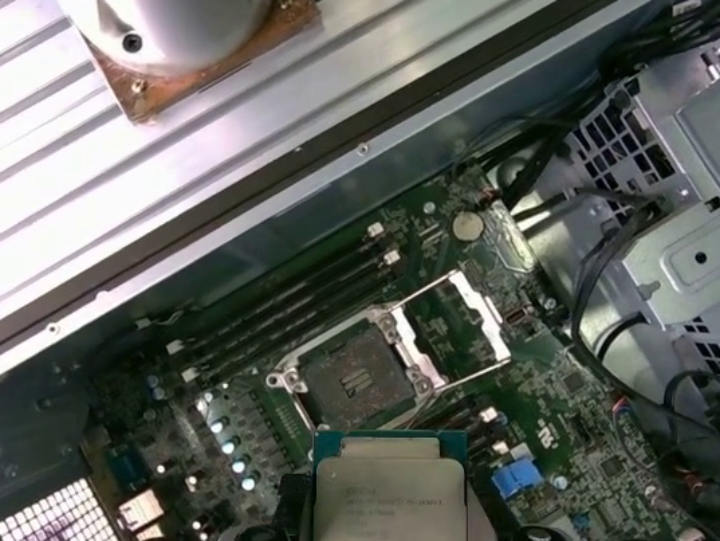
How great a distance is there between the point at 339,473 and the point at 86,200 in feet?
1.049

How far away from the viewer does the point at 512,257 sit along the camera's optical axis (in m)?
0.351

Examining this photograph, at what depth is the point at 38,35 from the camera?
1.296ft

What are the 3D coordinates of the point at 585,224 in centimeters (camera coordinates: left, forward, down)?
(-15.5, 36.7, -3.1)

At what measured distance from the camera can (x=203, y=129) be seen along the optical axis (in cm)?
38.4

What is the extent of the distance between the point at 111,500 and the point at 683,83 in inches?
15.54

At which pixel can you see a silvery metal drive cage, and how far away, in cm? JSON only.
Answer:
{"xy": [709, 240], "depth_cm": 26.9}

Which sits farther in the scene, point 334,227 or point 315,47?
point 315,47

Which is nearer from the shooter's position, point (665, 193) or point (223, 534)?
point (665, 193)

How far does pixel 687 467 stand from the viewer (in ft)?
1.101

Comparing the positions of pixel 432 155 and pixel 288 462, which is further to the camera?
pixel 288 462

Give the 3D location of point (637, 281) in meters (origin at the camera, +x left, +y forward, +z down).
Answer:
(-0.141, 0.269, 0.005)

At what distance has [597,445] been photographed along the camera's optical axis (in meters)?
0.339

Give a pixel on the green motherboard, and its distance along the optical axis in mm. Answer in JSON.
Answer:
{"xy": [562, 403], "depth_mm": 342}

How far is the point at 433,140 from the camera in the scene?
25.5 cm

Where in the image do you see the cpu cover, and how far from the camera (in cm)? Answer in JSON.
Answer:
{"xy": [488, 313], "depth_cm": 30.2}

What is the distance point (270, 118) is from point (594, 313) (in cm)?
26.4

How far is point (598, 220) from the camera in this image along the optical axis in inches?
14.38

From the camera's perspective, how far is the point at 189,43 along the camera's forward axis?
35.3 centimetres

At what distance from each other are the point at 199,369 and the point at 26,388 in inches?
3.99
